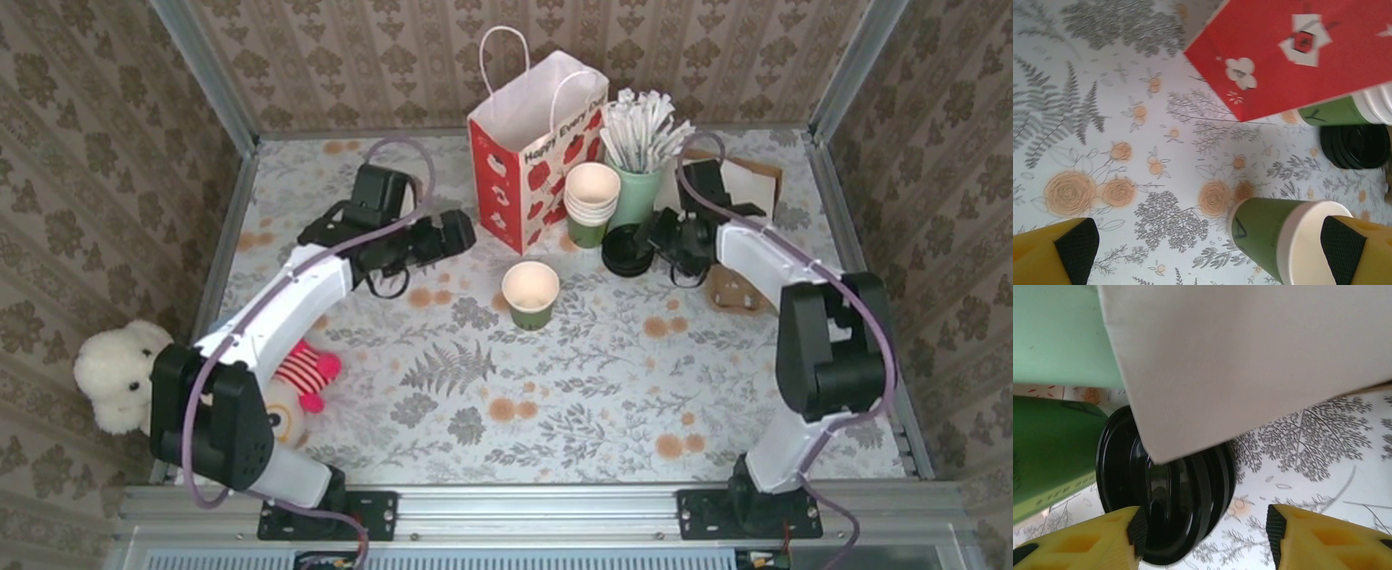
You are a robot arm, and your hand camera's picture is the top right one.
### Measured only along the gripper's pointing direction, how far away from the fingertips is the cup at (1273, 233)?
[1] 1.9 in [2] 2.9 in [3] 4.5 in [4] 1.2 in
2

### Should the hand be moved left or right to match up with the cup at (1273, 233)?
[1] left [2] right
2

